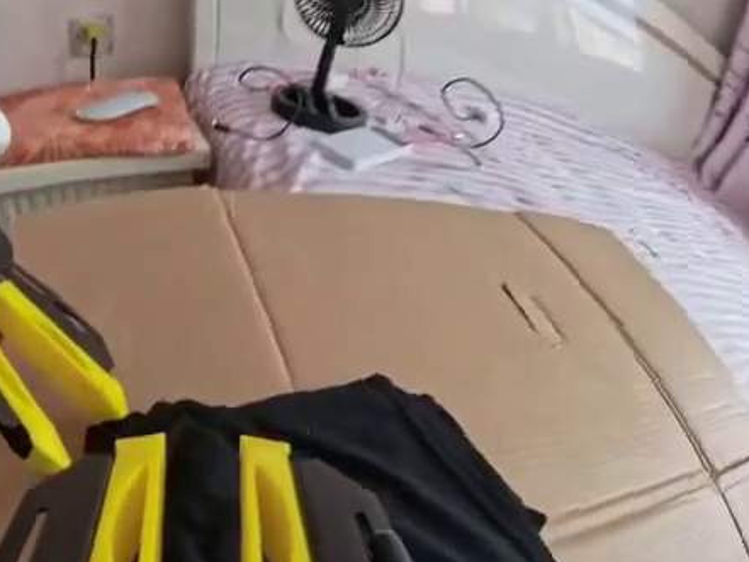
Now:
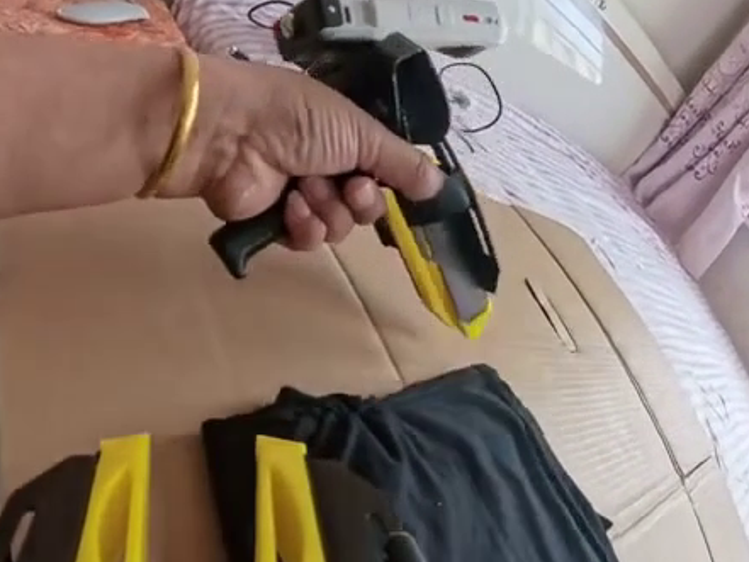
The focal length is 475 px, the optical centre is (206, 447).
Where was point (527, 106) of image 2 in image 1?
[564, 109]
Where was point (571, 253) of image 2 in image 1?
[588, 250]
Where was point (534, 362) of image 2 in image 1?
[496, 360]
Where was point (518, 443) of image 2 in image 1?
[425, 438]
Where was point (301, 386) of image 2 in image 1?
[188, 398]
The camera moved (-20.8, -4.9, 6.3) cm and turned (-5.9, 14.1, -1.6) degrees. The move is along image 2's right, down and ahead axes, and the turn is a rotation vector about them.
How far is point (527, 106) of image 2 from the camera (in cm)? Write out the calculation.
In image 1: (564, 109)
Lens distortion: too large to triangulate
Estimated depth ≈ 138.0 cm
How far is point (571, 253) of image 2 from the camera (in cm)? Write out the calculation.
In image 1: (588, 250)
Lens distortion: too large to triangulate
Estimated depth ≈ 84.3 cm
